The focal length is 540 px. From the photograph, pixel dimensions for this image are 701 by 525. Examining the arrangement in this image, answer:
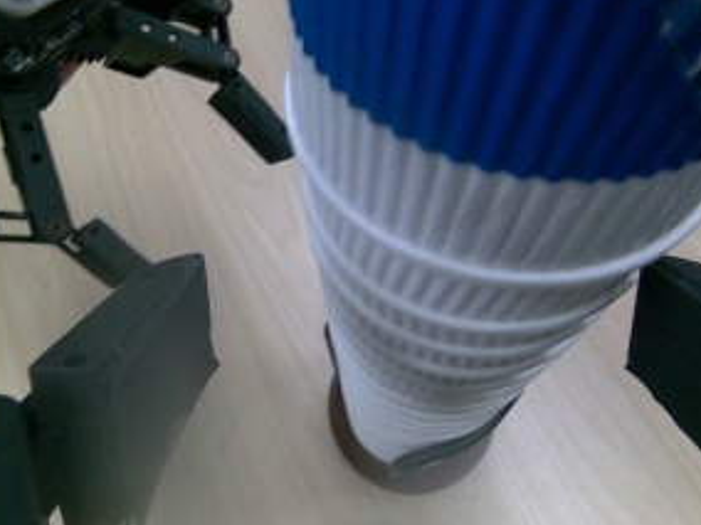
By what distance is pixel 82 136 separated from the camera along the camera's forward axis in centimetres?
46.4

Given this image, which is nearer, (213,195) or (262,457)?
(262,457)

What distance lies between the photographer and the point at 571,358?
364 mm

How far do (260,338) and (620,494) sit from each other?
253 millimetres

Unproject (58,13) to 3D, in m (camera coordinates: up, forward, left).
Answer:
(0.077, 0.167, 0.091)

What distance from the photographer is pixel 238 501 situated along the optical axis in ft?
1.110

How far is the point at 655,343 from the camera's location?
0.283 feet

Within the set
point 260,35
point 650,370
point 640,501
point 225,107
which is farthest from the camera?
point 260,35

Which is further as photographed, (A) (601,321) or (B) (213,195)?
(B) (213,195)

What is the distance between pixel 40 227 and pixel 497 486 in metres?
0.290

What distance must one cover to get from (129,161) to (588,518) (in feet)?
1.402

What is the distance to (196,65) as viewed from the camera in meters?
0.223

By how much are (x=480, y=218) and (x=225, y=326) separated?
331 mm

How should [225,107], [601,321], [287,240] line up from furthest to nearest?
1. [287,240]
2. [601,321]
3. [225,107]

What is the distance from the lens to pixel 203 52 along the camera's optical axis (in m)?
0.217

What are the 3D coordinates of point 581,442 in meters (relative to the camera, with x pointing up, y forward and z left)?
(-0.116, 0.341, -0.149)

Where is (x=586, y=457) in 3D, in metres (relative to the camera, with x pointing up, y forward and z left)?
(-0.124, 0.337, -0.150)

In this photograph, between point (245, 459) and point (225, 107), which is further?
point (245, 459)

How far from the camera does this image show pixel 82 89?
1.598 feet

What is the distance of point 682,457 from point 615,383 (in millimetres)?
58

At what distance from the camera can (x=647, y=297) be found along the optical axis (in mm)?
86

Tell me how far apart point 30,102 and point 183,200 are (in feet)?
0.829

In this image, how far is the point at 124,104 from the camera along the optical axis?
476mm
